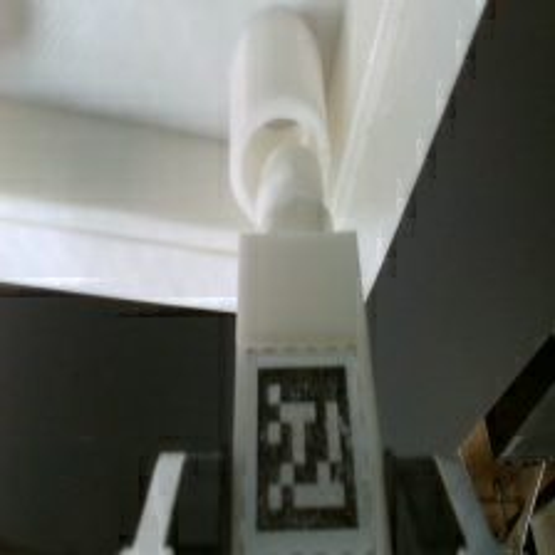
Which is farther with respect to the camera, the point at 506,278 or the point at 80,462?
the point at 80,462

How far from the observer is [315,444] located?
7.3 centimetres

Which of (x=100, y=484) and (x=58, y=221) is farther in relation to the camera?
(x=100, y=484)

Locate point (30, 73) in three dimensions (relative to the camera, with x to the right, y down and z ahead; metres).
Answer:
(-0.086, -0.039, 0.135)

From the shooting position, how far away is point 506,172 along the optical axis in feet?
0.577

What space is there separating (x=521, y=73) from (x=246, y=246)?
12.7cm

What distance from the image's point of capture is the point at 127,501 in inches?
12.58

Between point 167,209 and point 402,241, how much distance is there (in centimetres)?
11.4

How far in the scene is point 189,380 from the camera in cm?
23.9

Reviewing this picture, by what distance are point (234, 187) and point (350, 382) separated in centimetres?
6.7

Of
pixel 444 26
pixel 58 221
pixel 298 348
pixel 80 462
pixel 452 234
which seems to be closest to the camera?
pixel 298 348

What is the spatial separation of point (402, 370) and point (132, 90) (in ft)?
0.608

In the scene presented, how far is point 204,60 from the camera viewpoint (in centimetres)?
13.7

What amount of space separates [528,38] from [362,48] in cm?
7.5

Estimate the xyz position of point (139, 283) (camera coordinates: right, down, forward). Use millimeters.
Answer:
(-53, 2, 147)

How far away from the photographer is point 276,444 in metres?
0.073

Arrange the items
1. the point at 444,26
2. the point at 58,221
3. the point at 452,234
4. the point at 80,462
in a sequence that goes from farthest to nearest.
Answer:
the point at 80,462
the point at 452,234
the point at 58,221
the point at 444,26

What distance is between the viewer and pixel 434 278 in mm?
209

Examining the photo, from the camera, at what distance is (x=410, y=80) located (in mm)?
113

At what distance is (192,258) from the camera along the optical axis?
0.144 m

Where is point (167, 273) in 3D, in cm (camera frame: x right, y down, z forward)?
(-4.3, 0.0, 14.6)

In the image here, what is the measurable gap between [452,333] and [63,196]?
20.6 centimetres

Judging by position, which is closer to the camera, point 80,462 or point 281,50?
point 281,50
